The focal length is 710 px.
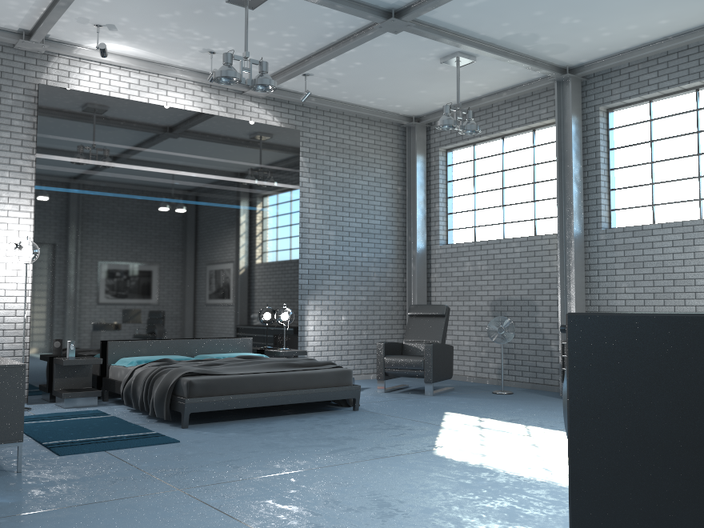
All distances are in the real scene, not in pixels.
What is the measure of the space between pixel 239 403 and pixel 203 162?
364 centimetres

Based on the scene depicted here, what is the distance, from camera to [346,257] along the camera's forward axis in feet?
33.9

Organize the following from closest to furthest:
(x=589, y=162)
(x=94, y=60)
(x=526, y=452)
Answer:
(x=526, y=452)
(x=94, y=60)
(x=589, y=162)

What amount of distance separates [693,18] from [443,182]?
4391 mm

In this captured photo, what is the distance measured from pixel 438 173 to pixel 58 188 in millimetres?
5527

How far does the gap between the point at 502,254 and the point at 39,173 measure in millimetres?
5921

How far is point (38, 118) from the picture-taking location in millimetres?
7738

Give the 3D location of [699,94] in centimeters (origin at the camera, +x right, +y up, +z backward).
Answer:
(384, 188, -786)

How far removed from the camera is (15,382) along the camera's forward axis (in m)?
4.48

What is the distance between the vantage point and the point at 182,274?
28.4ft

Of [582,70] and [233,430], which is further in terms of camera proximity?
[582,70]

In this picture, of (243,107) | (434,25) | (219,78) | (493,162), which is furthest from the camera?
(493,162)

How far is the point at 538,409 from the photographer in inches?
293

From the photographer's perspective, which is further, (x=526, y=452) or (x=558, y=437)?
(x=558, y=437)

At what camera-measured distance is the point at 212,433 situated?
593cm

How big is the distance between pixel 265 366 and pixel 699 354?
21.9ft

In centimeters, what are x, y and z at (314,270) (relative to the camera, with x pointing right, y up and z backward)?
(-53, -10, -1001)

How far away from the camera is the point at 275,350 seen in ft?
30.2

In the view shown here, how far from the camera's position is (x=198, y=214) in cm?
882

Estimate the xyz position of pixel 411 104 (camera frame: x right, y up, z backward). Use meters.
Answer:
(0.86, 2.32, -10.29)

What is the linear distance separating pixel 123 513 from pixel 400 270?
7677 mm

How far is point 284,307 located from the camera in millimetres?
9199

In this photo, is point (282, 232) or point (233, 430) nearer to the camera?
point (233, 430)
